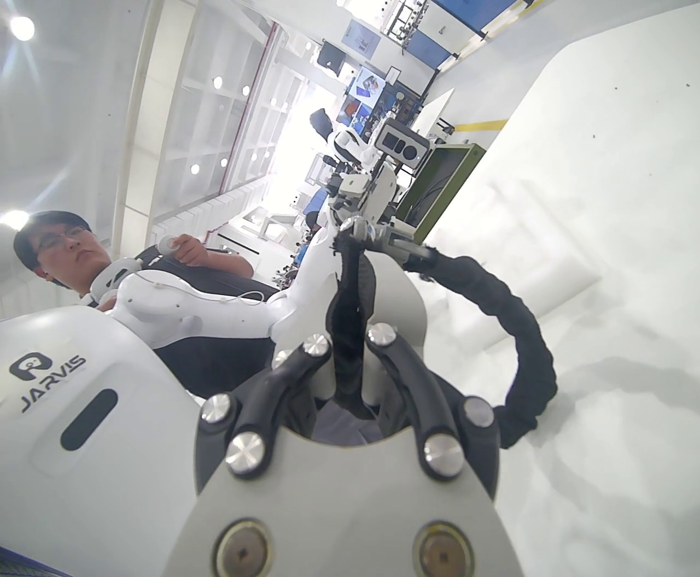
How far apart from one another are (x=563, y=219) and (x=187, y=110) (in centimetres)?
568.8

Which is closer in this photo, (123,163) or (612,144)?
(612,144)

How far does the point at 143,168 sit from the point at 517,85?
5.083 m

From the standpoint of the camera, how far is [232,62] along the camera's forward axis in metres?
4.568

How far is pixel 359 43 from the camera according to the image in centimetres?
457.8

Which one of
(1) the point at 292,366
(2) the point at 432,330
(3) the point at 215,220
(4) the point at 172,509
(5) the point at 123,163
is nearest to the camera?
(1) the point at 292,366

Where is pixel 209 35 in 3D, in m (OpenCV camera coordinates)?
(-2.205, -3.838, 3.834)

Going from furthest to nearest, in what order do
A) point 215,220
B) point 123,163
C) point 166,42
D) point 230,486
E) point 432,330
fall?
point 215,220 > point 123,163 > point 166,42 > point 432,330 > point 230,486

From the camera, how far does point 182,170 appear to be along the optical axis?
486.2 cm

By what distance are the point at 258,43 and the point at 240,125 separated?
157.5cm

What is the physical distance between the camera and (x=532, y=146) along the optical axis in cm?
43.0

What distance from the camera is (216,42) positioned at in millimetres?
4044

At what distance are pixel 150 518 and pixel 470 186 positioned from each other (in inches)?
28.78

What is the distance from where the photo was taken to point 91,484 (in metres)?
0.226

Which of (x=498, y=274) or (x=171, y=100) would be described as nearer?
(x=498, y=274)

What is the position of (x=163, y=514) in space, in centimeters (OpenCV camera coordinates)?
(-20.1, 25.4, 25.9)

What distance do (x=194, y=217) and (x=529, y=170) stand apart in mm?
6136

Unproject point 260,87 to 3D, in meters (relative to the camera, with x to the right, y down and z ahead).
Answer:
(-1.866, -4.041, 5.356)

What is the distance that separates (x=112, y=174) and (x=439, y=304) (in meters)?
5.219

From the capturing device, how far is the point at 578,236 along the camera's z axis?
0.288 m

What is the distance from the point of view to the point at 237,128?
18.233 feet

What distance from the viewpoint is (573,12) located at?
1.870 m

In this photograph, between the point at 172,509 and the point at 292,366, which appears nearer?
the point at 292,366
